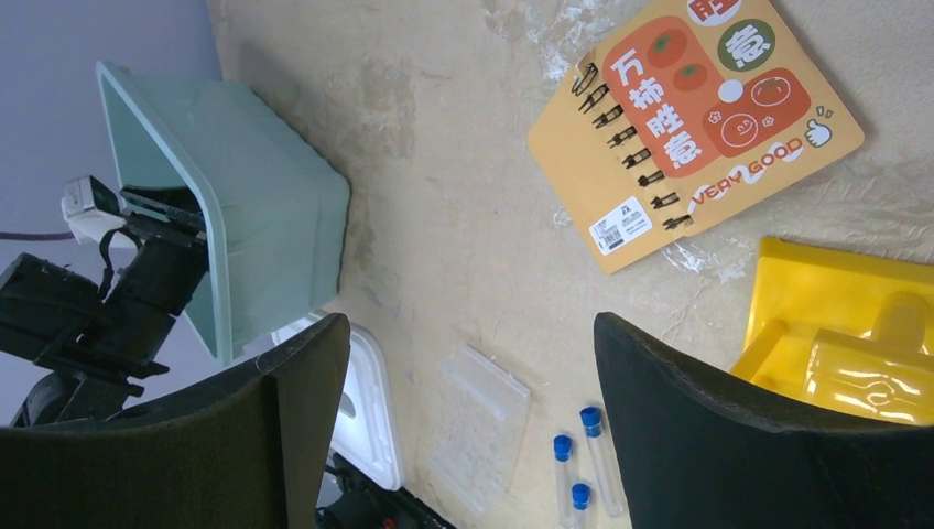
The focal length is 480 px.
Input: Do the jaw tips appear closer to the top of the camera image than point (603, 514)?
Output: yes
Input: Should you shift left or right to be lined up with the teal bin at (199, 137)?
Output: left
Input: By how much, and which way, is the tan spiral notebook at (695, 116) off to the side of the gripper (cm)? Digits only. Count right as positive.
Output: +10.2
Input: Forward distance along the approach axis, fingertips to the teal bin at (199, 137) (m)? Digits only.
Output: 0.282
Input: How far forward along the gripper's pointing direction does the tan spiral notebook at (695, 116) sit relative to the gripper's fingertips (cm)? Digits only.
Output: 11.0
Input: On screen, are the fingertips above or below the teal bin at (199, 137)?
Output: below
